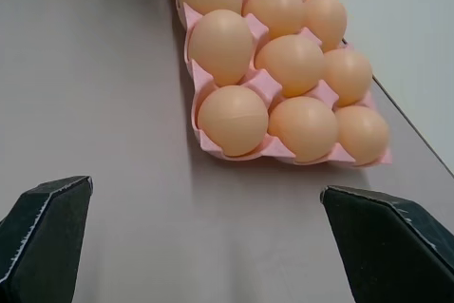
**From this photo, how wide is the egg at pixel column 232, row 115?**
0.037 m

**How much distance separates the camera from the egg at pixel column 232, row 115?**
0.196 m

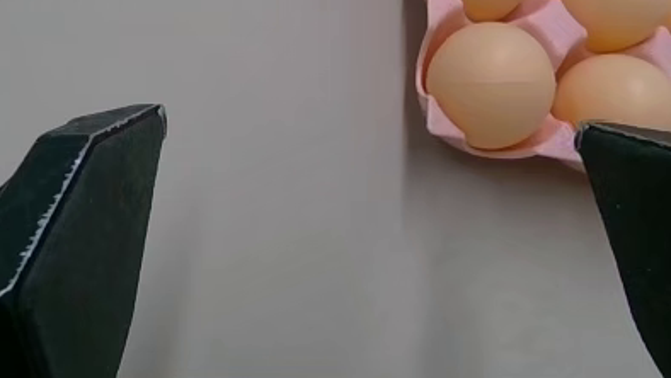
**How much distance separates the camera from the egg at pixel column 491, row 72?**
0.195 m

